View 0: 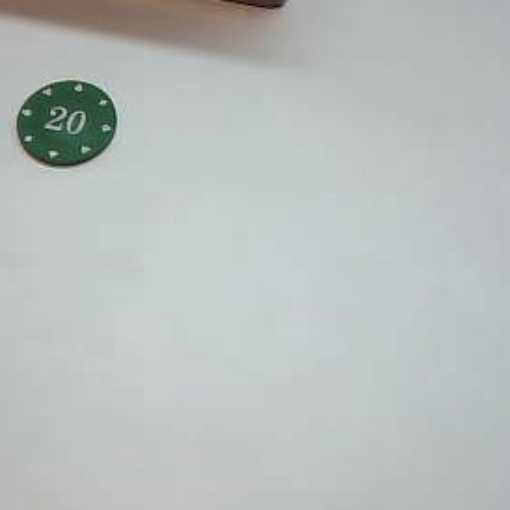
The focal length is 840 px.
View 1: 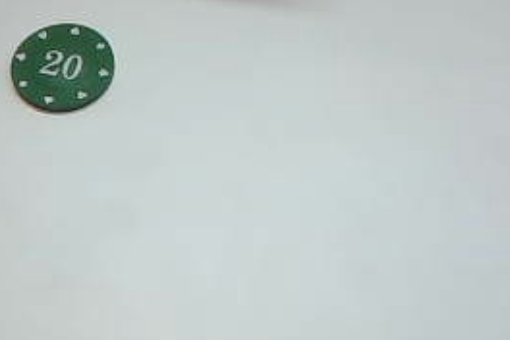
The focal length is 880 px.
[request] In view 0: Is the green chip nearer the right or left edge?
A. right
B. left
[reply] B. left
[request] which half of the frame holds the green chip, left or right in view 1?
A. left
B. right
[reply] A. left
